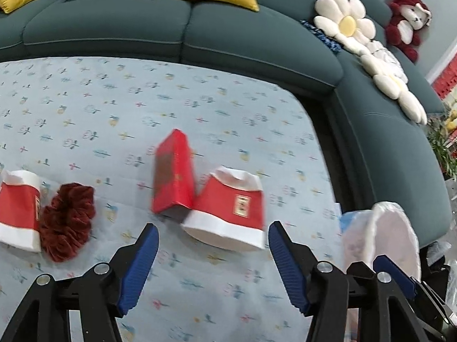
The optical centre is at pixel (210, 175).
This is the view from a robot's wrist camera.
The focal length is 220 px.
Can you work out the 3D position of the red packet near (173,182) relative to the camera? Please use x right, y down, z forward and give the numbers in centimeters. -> (-3.9, 1.3, 21.5)
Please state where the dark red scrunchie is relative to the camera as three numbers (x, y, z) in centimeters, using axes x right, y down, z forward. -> (-15.1, 6.0, 18.1)
